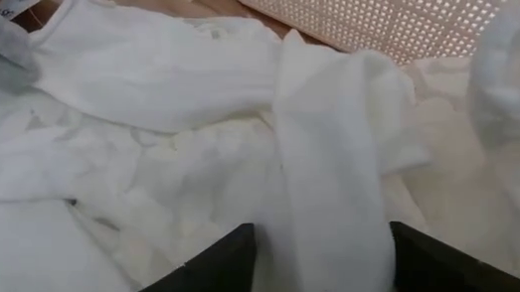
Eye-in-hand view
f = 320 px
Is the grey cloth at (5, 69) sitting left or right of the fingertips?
left

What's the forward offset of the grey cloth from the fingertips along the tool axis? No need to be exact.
approx. 6 centimeters

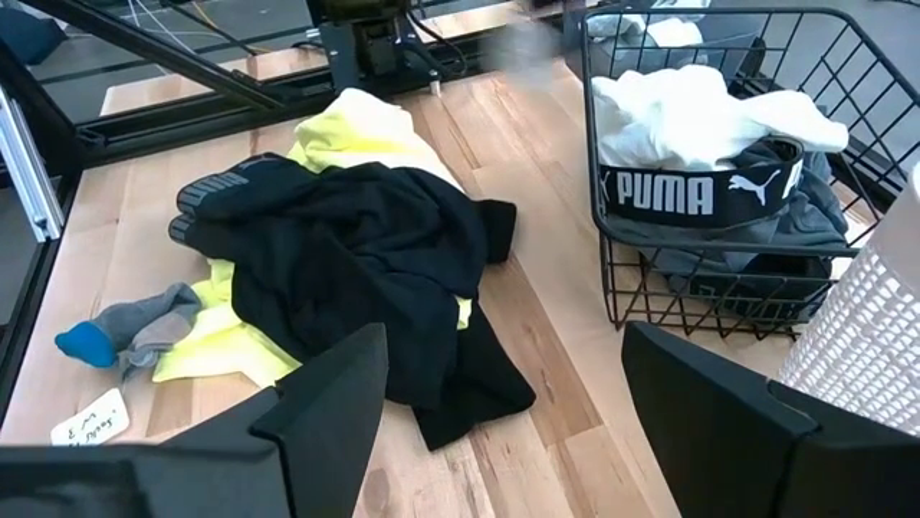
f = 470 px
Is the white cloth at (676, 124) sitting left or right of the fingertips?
right

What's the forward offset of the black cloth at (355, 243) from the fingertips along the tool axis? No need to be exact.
approx. 22 centimeters

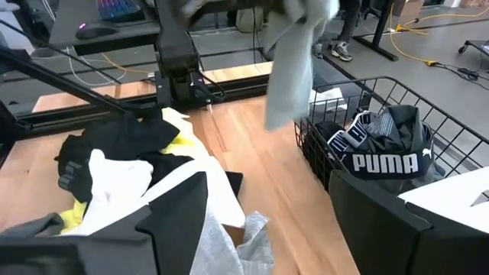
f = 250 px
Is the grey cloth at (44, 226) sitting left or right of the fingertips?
left

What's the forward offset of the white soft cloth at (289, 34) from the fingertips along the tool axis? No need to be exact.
approx. 15 centimeters

